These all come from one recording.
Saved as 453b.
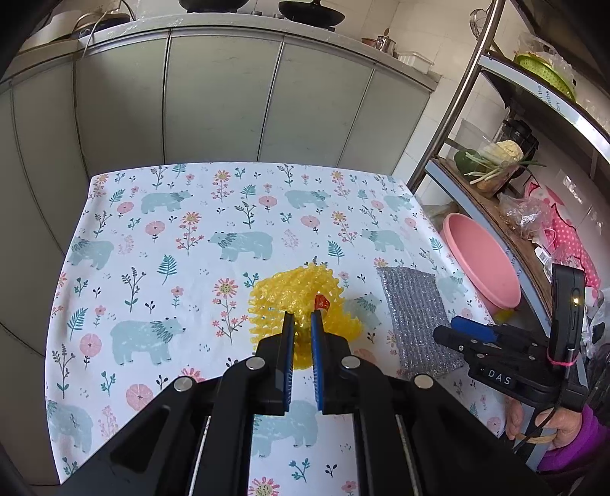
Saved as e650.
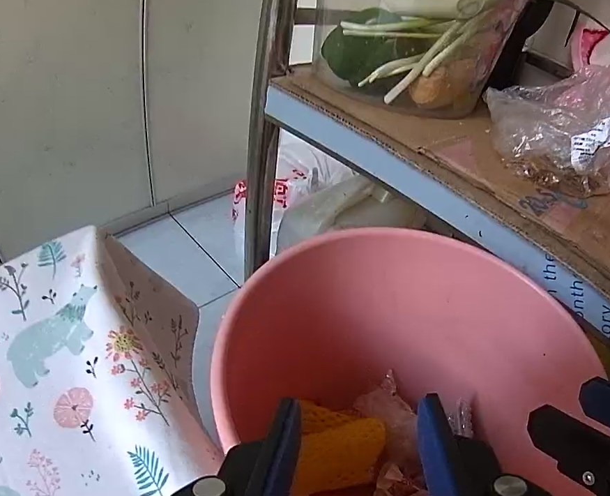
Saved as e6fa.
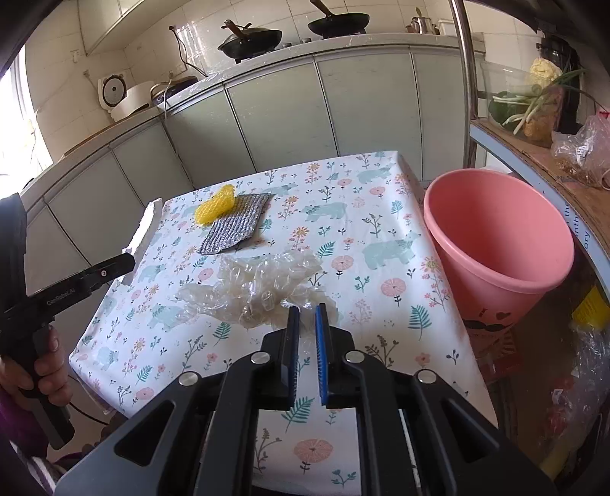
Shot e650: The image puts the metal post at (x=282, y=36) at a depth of 44 cm.
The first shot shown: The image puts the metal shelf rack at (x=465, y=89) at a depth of 39 cm.
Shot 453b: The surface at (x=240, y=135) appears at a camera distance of 81 cm.
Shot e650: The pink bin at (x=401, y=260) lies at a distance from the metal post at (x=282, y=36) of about 30 cm.
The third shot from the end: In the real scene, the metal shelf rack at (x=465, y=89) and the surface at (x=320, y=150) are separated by 70 cm, point to point.
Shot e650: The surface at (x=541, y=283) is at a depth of 29 cm.
